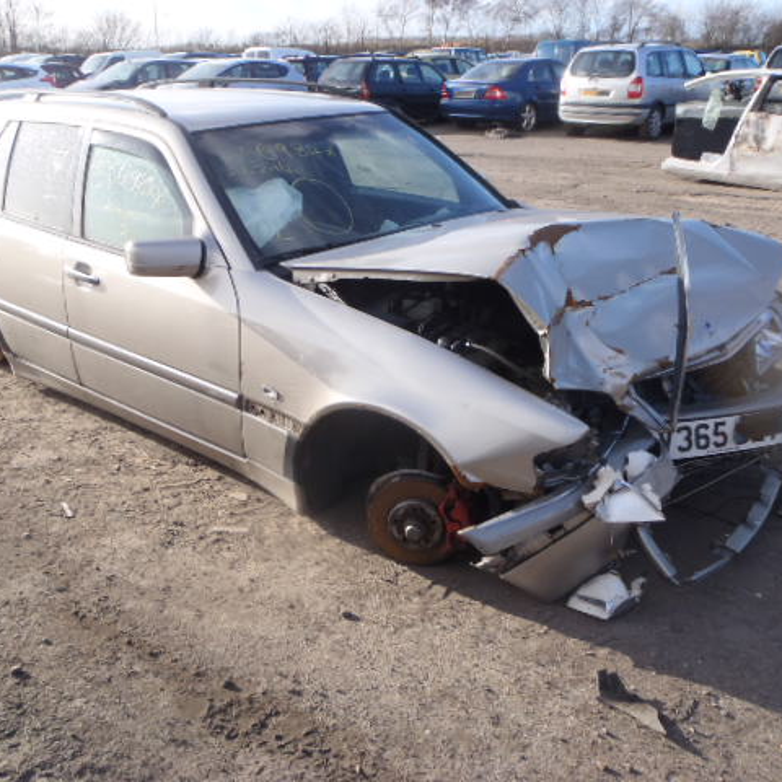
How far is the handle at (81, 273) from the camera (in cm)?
314.8
